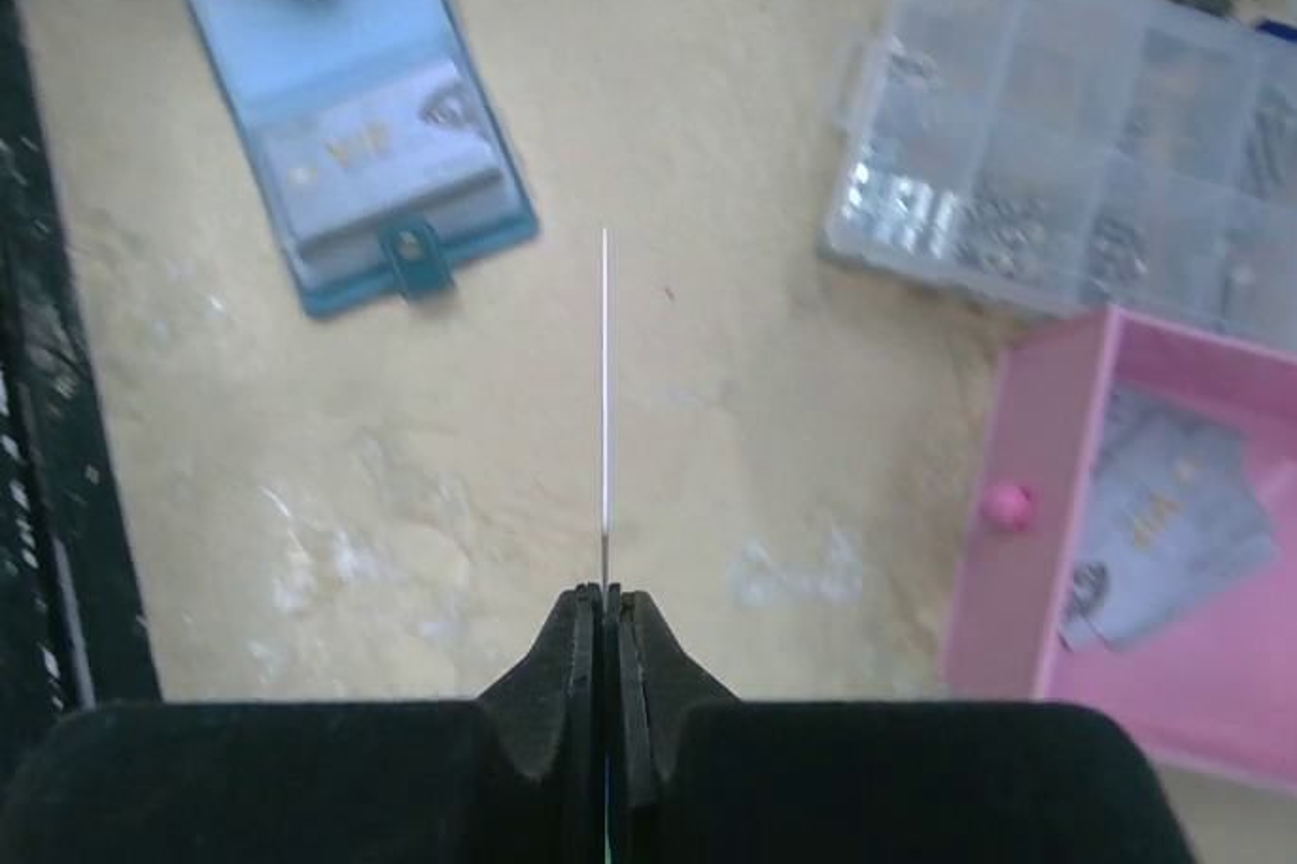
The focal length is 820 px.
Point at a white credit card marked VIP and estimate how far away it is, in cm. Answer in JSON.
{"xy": [373, 155], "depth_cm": 33.3}
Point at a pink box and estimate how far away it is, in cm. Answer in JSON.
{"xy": [1258, 692], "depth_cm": 34.9}
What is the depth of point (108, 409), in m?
0.339
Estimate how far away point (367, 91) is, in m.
0.339
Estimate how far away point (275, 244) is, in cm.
34.7
